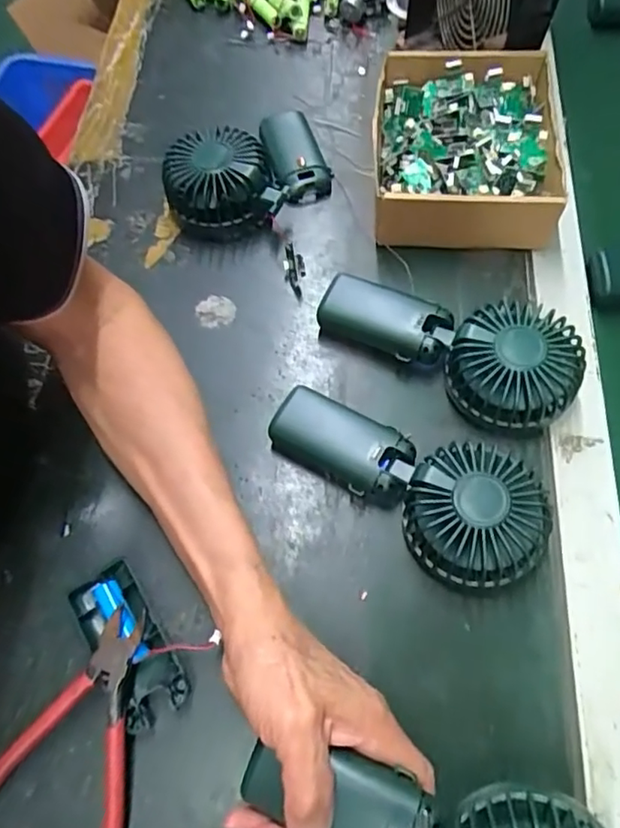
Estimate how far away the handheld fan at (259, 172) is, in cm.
48.6
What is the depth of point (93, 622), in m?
0.332
